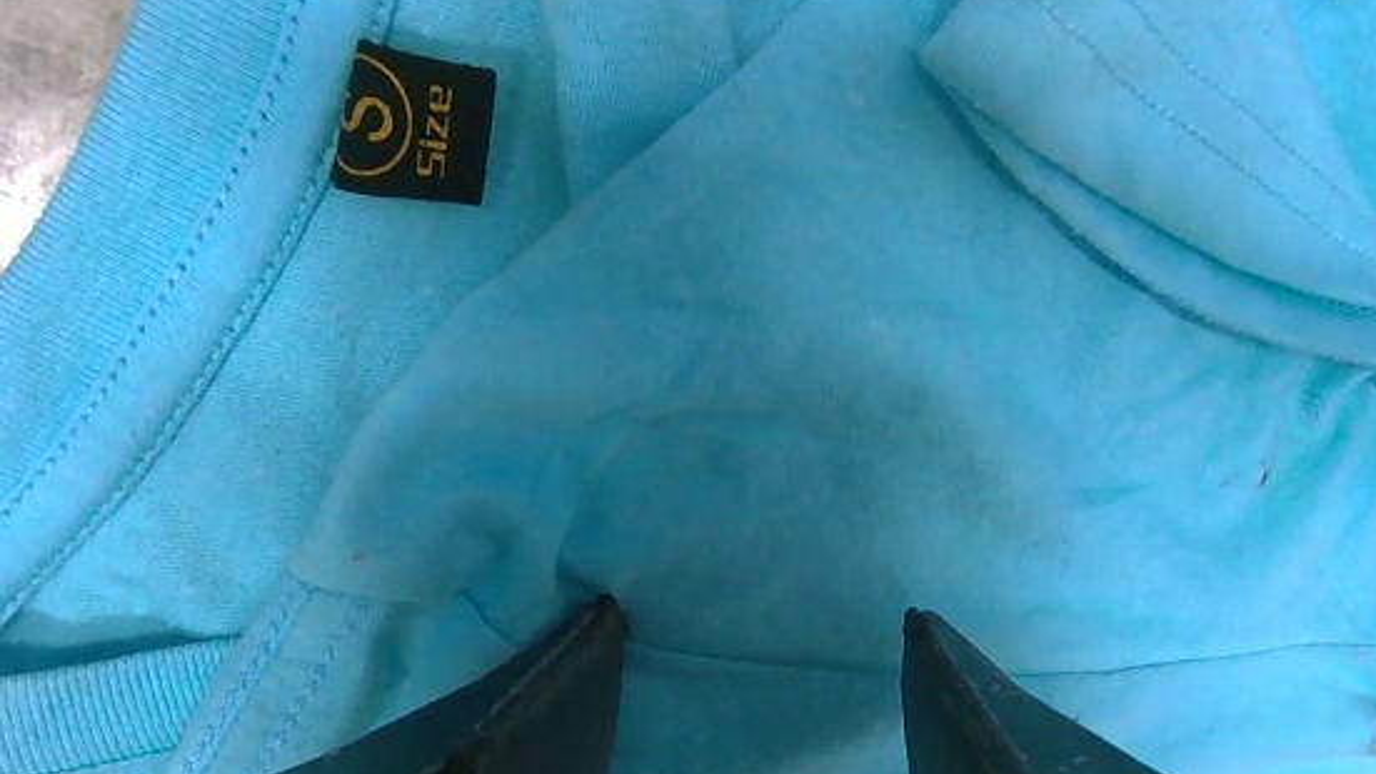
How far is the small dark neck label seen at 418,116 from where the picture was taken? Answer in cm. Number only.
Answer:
11
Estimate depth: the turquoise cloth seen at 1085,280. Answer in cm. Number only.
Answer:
14
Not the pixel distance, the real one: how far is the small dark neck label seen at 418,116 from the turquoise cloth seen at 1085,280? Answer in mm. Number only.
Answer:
92
